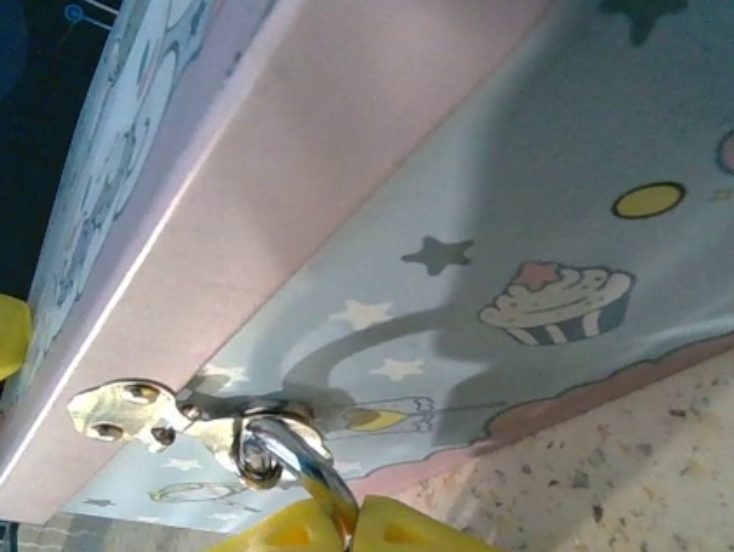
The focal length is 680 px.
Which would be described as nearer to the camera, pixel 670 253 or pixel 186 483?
pixel 670 253

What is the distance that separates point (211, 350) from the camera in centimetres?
8.1

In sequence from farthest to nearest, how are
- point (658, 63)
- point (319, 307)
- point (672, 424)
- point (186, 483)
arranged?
1. point (186, 483)
2. point (672, 424)
3. point (319, 307)
4. point (658, 63)

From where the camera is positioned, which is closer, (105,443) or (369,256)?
(369,256)

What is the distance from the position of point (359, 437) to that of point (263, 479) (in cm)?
1.8

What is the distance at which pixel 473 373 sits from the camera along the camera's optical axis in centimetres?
9.1

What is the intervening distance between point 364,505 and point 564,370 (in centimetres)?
3.2

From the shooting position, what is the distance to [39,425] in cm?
9.9

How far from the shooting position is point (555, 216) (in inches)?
2.51

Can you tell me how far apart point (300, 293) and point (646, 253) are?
3.6 centimetres

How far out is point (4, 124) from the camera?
26.04 inches

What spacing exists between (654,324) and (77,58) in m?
0.73

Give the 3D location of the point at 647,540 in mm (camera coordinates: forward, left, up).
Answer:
(92, -38, -36)

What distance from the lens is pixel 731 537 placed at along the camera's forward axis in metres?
0.08

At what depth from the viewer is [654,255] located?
0.231ft

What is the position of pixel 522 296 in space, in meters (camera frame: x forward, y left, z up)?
(0.075, -0.017, -0.002)

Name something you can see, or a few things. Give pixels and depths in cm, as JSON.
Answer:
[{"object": "silver hasp", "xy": [126, 413], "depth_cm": 9.4}, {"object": "key", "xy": [338, 518], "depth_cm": 8.4}, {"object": "padlock", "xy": [268, 450], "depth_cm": 9.3}]

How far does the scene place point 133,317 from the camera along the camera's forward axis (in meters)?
0.07
